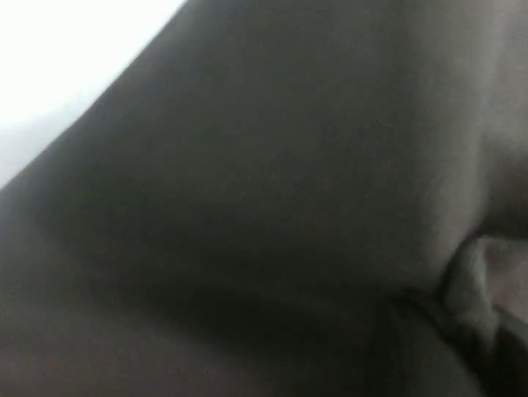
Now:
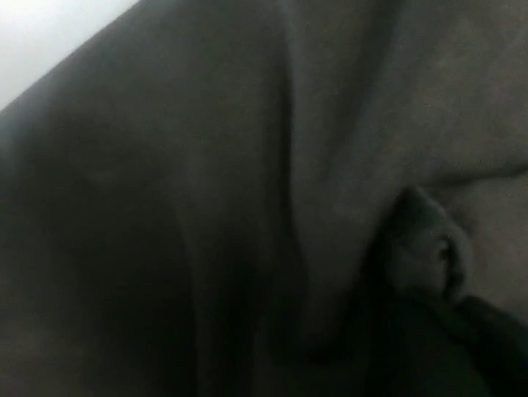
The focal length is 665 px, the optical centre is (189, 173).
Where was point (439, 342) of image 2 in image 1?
on the gripper
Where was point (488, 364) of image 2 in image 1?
on the gripper
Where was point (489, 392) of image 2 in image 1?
on the gripper
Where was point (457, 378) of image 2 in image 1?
on the gripper
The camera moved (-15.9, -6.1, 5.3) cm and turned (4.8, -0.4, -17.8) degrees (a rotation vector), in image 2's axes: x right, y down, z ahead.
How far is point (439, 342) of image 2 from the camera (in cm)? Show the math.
In image 1: it moves with the camera, so can't triangulate
Estimated depth ≈ 9.4 cm
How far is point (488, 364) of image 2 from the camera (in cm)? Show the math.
In image 1: it moves with the camera, so can't triangulate
Estimated depth ≈ 9.2 cm
